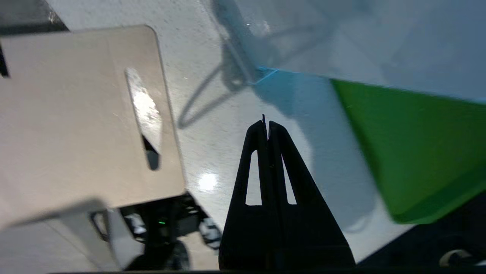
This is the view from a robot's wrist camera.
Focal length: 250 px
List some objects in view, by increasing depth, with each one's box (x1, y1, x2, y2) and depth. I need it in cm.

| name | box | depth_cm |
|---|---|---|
| beige cutting board | [0, 26, 184, 228] | 33.4 |
| green plastic tray | [333, 80, 486, 223] | 46.1 |

